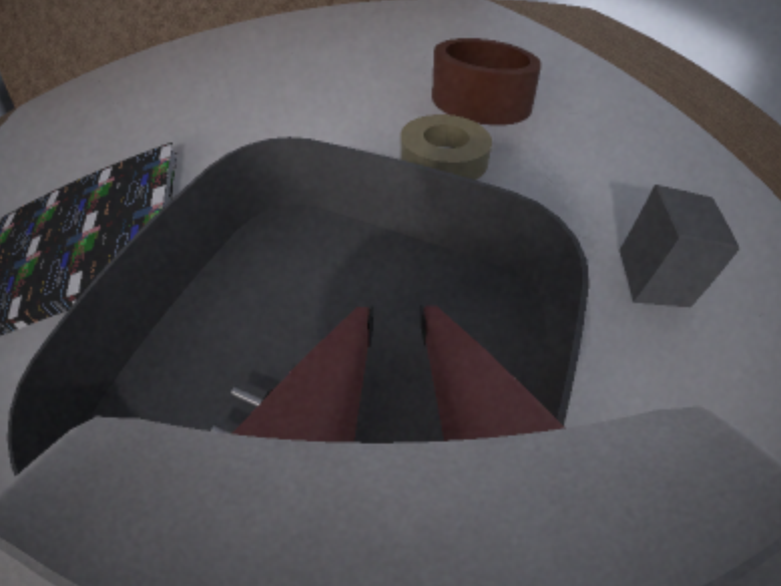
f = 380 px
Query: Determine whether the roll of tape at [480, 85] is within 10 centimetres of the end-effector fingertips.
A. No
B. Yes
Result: A
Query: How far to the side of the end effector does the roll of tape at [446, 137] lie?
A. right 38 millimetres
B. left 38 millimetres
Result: A
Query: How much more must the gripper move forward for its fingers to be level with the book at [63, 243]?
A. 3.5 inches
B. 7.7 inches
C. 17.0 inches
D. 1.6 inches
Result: D
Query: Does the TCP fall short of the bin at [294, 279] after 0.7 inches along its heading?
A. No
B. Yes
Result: B
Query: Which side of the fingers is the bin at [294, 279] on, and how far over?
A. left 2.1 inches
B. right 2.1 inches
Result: A
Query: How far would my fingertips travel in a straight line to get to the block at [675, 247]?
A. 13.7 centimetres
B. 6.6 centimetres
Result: A
